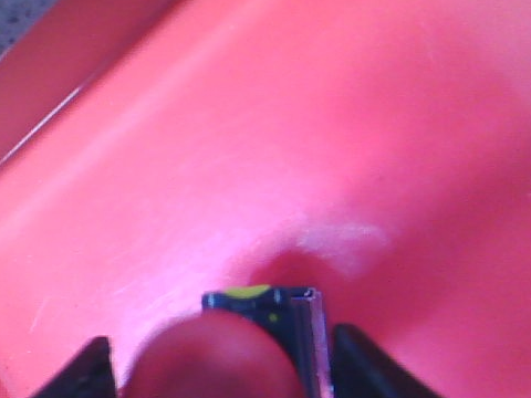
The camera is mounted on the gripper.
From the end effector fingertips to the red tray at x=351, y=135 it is 3.6 inches.
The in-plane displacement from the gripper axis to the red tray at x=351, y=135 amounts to 1.5 inches to the right and 1.5 inches up.
